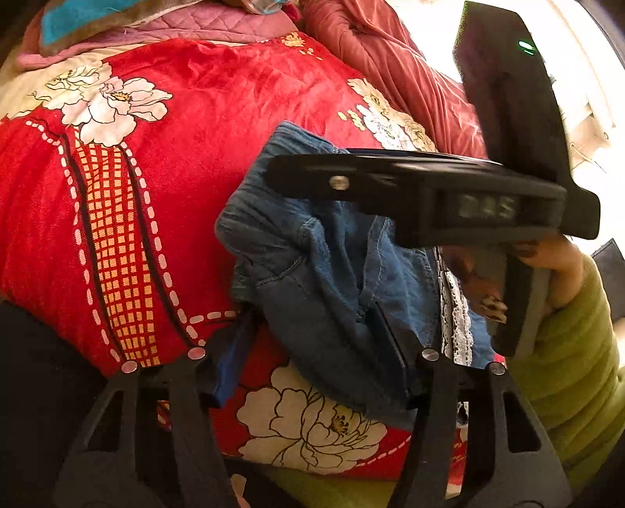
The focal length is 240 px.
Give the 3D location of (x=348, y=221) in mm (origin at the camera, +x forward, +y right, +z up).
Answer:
(124, 19, 15)

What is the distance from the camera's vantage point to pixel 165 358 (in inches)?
3.37

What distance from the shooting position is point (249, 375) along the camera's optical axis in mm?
102

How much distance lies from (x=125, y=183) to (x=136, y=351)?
8.6 cm

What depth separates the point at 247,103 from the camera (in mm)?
194

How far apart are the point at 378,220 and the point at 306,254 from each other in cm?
7.2

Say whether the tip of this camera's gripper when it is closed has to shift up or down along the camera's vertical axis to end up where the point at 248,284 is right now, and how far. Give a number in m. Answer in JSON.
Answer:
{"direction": "up", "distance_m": 0.019}

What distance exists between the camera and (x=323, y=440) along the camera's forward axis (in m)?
0.106

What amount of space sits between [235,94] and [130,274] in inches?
7.62

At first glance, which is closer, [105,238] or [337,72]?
[105,238]

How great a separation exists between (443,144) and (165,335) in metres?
0.723

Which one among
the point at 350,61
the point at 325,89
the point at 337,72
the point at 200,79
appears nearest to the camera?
the point at 200,79

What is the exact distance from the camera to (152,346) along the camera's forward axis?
8.4 cm

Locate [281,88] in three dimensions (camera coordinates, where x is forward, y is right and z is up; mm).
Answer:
(241, -37, 194)

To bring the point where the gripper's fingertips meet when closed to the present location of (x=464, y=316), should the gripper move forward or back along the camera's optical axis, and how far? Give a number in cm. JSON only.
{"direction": "forward", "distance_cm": 5.4}

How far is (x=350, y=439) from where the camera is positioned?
0.372 ft

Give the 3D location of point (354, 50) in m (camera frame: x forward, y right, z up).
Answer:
(0.492, 0.120, 0.557)

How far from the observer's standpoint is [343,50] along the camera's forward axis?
0.495 meters

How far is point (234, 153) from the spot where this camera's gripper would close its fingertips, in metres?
0.119

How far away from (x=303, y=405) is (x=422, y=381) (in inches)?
2.89

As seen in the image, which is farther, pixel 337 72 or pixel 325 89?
pixel 337 72

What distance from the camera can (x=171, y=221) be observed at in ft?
0.354

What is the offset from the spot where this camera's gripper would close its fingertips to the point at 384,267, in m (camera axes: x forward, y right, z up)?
(0.011, 0.044, 0.024)

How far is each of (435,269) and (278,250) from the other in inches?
6.60

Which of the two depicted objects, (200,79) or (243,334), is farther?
(200,79)

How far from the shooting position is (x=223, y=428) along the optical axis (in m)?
0.087

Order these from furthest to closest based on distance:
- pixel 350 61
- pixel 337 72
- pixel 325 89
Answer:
pixel 350 61 → pixel 337 72 → pixel 325 89
